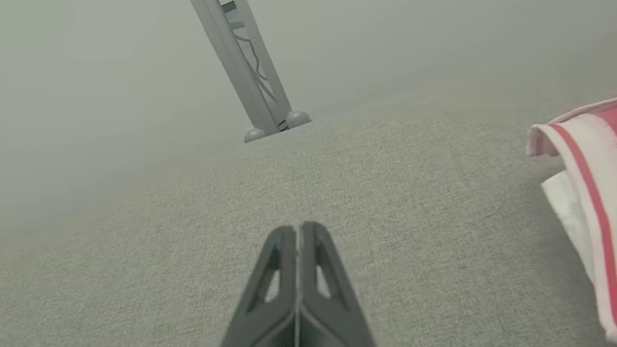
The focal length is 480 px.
<question>I'd like the distance from the camera to point x=227, y=278. Use a full sentence.</question>
<answer>The z-distance from the camera to point x=227, y=278 is 28.8 centimetres.</answer>
<question>camera to point x=93, y=104 longer than camera to point x=393, y=169?</question>
<answer>Yes</answer>
<question>What's the depth of point x=121, y=86 in this frame? Use a full sentence.</question>
<answer>Seen from the camera, point x=121, y=86 lies at a depth of 70.9 centimetres.</answer>
<question>what depth is point x=14, y=148 at
Use a full sentence.</question>
<answer>Looking through the camera, point x=14, y=148 is about 75.7 centimetres away.</answer>
<question>Point x=502, y=75 — depth? Use a full sentence.</question>
<answer>The camera sees point x=502, y=75 at a depth of 38.0 centimetres.</answer>
